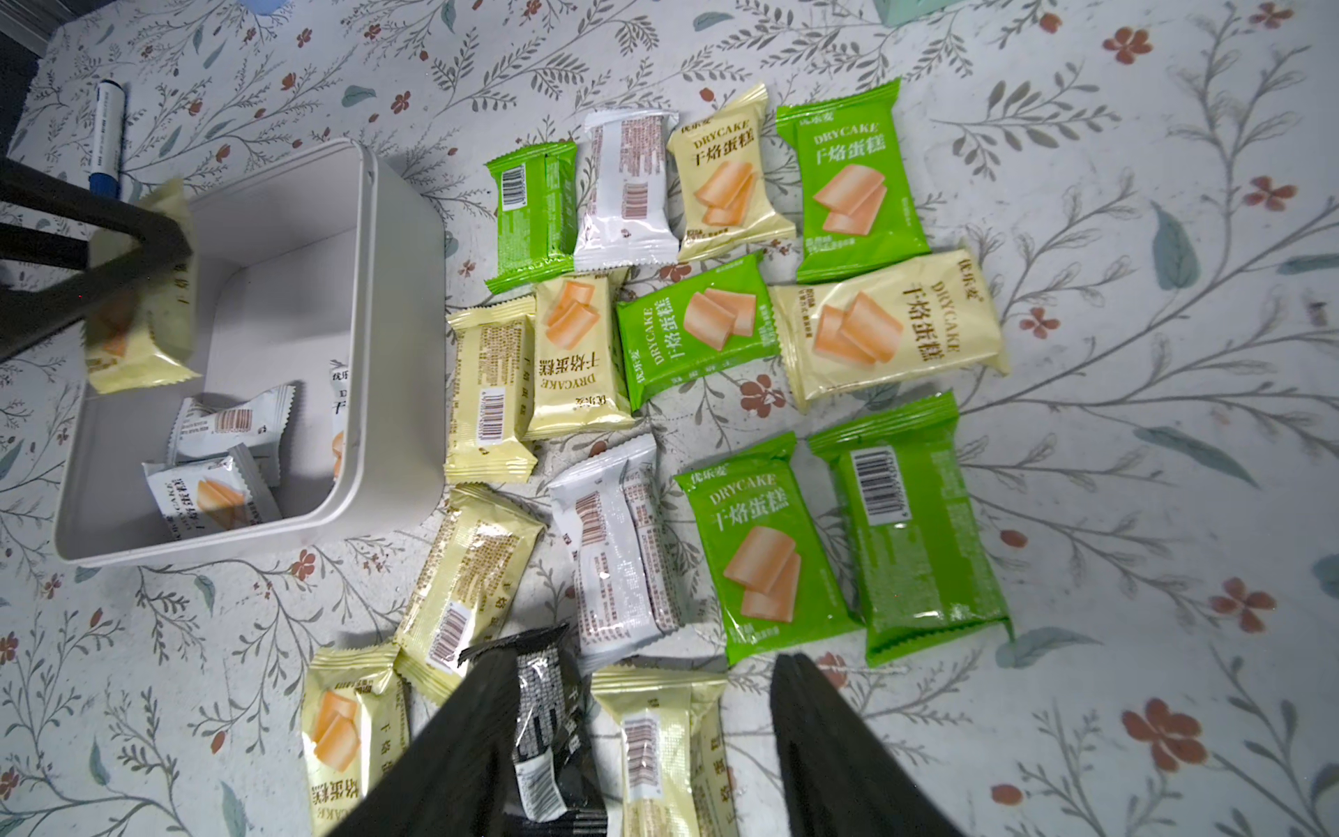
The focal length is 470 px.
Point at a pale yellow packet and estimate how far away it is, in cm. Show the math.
Position in the image: (909, 321)
Endpoints: (877, 270), (899, 380)
Size in the image = √((899 - 877)² + (380 - 270)²) = 112 px
Real size ≈ 4.4 cm
Depth = focal length × real size / size in the image = 470 × 4.4 / 112 = 18.5 cm
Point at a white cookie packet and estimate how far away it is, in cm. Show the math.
Position in the image: (625, 234)
Endpoints: (625, 109), (626, 265)
Size in the image = √((626 - 625)² + (265 - 109)²) = 156 px
Real size ≈ 8.4 cm
Depth = focal length × real size / size in the image = 470 × 8.4 / 156 = 25.3 cm
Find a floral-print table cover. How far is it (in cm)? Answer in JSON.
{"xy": [1118, 137], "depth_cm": 19.6}
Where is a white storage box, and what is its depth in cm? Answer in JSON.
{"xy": [323, 283], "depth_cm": 30.6}
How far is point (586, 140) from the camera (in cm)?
27.8
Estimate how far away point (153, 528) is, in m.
0.27
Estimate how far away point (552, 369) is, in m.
0.23
